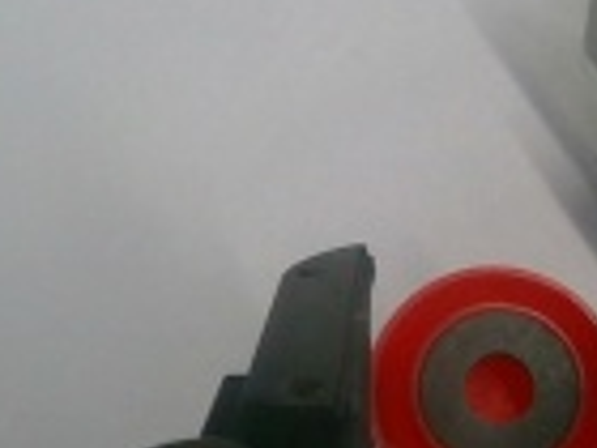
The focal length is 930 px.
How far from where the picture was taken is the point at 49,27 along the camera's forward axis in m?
0.190

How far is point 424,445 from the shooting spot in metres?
0.087

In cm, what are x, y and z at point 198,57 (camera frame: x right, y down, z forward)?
(-1.8, -3.1, 18.1)

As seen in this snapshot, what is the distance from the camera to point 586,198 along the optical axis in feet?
0.509

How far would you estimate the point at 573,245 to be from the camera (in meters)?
0.152

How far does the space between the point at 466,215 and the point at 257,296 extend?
0.126 feet

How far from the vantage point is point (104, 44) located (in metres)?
0.186

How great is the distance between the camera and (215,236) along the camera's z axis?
0.165 meters

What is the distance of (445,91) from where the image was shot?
0.554ft

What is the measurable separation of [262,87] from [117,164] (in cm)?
3.0

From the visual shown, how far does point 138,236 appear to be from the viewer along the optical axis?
0.168m

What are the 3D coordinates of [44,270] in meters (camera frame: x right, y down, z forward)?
(-0.044, 0.009, 0.168)

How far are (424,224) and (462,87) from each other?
0.028 meters

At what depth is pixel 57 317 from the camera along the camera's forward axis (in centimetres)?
16.4

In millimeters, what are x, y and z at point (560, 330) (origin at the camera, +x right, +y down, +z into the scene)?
(26, 10, 88)
